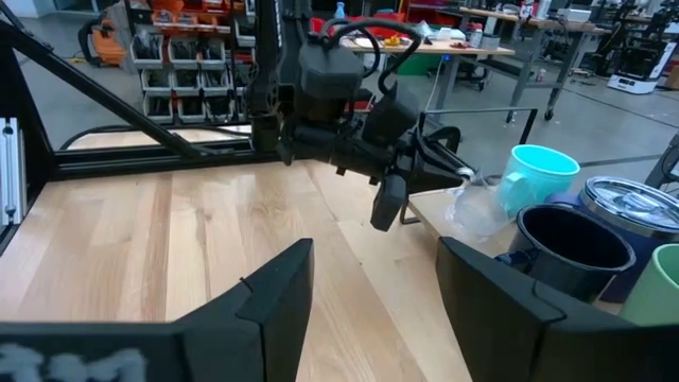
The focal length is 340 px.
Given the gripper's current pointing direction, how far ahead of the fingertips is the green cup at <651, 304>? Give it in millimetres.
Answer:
Roughly 106 mm.
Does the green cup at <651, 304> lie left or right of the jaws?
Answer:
Right.
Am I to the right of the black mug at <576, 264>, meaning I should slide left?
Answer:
No.
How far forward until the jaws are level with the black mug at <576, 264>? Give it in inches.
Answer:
Roughly 6.2 in.
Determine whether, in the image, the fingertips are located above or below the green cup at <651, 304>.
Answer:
Above.
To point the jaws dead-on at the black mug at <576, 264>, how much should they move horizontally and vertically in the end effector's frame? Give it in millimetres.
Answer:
Right by 192 mm, then down by 106 mm.
